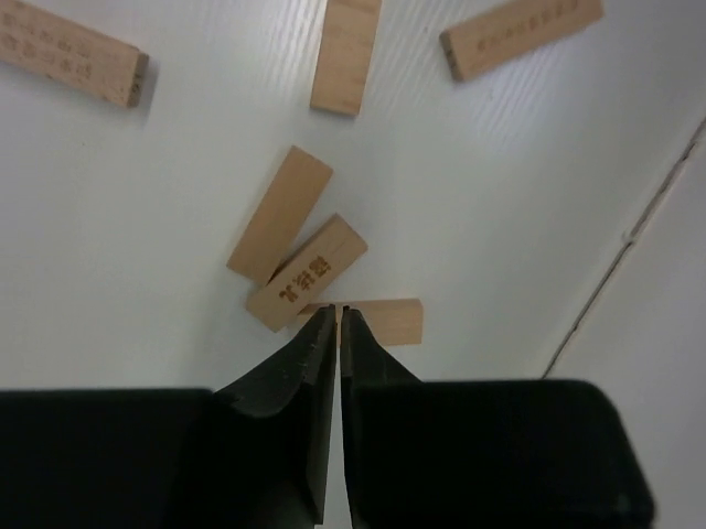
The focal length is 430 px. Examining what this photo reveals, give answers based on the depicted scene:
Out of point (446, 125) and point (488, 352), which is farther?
point (488, 352)

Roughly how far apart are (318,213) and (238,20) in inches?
4.02

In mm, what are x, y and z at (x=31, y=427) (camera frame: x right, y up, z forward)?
(-24, -12, 32)

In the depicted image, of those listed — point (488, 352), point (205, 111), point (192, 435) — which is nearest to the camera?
point (192, 435)

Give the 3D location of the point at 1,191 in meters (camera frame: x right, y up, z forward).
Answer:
(-0.185, 0.039, 0.223)

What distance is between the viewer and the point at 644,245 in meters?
0.265

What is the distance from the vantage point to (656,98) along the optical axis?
23.9cm

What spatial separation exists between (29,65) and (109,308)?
130 mm

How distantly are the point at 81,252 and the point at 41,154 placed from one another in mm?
54

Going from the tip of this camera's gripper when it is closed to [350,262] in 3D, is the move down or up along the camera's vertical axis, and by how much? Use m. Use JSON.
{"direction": "up", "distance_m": 0.020}

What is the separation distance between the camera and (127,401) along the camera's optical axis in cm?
3.3

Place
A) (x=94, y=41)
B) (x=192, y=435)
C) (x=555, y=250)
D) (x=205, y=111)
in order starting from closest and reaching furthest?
(x=192, y=435), (x=94, y=41), (x=205, y=111), (x=555, y=250)

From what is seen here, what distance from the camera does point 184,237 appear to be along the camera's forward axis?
9.46 inches

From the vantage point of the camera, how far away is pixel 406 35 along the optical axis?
0.707ft

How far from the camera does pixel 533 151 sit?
9.54 inches

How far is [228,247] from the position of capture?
9.64 inches

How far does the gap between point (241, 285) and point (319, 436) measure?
16.2cm

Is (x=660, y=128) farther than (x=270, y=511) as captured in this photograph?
Yes

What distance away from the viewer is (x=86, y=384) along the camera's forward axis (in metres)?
0.266

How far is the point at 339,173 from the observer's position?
236mm

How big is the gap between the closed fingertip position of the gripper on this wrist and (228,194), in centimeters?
12.0

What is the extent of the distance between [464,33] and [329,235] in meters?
0.120

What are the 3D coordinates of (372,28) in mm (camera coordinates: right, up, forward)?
(7, 111, 201)

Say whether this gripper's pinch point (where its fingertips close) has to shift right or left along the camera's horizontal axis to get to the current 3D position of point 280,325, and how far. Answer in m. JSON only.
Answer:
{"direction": "left", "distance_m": 0.038}

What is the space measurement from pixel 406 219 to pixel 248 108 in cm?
10.4

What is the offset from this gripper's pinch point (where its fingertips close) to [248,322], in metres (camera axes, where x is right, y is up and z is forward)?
(-0.059, -0.016, 0.113)

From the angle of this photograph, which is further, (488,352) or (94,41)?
(488,352)
